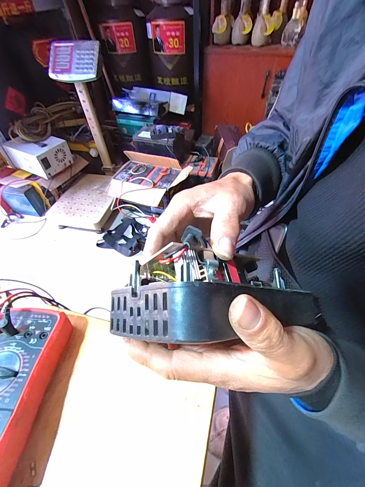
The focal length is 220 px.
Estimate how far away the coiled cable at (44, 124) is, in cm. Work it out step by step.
Edges: (12, 139), (71, 100)
Physical size ≈ 38.0 cm
Size in pixels = √((71 - 12)² + (139 - 100)²) = 71 px
Depth = focal length × physical size / size in pixels = 220 × 38.0 / 71 = 117.7 cm
